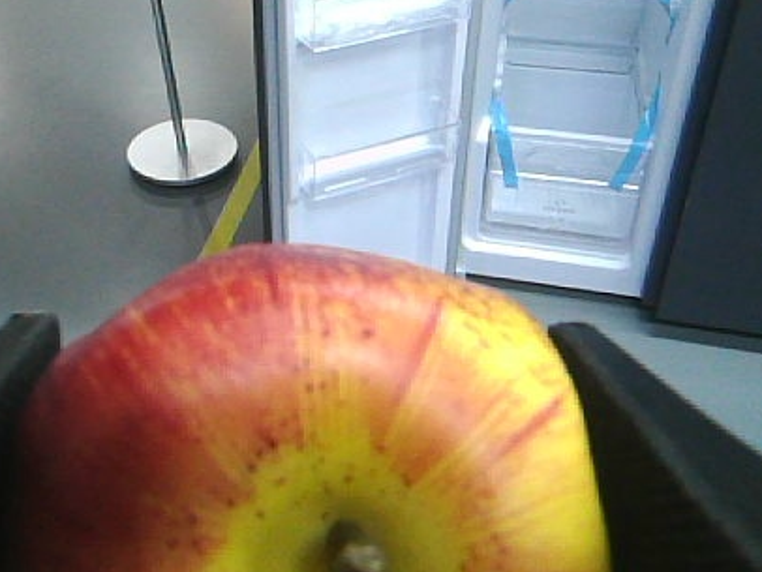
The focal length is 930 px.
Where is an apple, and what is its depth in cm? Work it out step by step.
Pixel: (312, 437)
Opposite edges: (17, 438), (584, 438)
Span in the image = 584 - 17 = 567 px
Physical span ~ 5.9 cm
Depth = focal length * physical span / span in the image = 930 * 5.9 / 567 = 9.7 cm
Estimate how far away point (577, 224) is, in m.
1.834
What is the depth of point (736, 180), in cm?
155.6
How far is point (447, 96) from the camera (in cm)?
154.9
